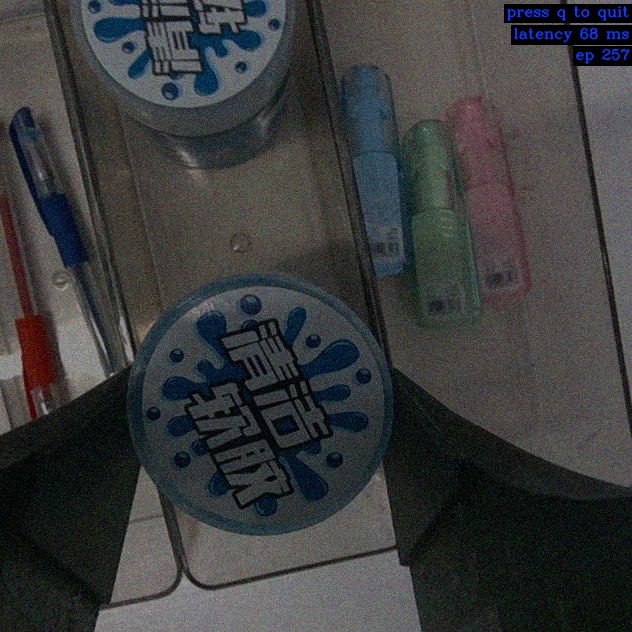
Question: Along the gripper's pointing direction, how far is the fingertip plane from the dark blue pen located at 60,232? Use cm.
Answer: 8.2

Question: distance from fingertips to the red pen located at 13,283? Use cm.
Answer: 13.6

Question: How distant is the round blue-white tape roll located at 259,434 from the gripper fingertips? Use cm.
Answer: 3.0

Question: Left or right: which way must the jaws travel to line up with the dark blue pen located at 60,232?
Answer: left

